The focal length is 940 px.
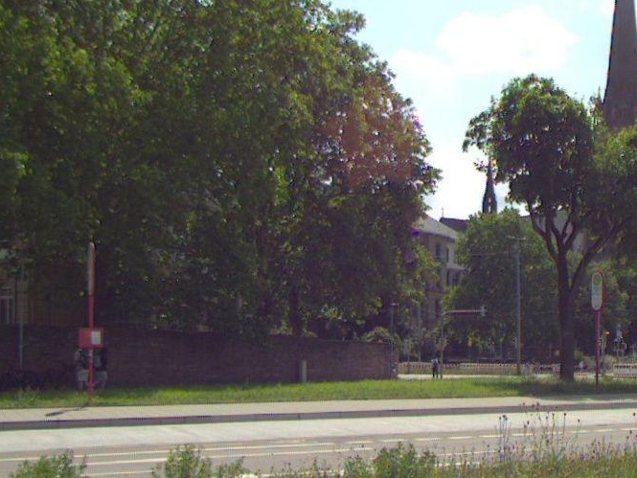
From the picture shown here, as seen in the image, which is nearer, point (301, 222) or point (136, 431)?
point (136, 431)

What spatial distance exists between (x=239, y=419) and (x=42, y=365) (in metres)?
18.2

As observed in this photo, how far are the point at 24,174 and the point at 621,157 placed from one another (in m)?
19.3

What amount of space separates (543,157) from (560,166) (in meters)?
0.79

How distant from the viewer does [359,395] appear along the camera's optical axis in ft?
77.7

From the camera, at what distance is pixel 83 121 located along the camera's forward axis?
32.3 meters

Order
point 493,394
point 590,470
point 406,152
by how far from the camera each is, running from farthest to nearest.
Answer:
point 406,152
point 493,394
point 590,470

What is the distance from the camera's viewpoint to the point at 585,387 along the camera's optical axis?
89.4 ft

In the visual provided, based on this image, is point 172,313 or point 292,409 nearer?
point 292,409

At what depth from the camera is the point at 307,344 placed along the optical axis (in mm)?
49721

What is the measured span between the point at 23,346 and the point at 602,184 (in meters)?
21.1

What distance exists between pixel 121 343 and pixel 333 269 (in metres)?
10.5

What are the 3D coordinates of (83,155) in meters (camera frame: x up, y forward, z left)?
(2.55, 32.35, 7.60)

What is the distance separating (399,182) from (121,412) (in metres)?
29.2

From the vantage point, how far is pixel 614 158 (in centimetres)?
3318

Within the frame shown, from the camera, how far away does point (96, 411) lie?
19073 millimetres

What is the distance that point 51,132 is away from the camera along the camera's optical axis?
1260 inches

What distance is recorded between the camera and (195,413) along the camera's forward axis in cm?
1989

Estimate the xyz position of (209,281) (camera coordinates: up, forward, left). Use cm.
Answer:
(-174, 4026, 452)

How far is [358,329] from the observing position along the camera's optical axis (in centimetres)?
6420

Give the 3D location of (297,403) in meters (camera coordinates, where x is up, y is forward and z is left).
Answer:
(-3.53, 21.02, 0.46)

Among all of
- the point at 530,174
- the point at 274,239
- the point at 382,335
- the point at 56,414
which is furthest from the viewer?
the point at 382,335

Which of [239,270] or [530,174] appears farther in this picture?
[239,270]
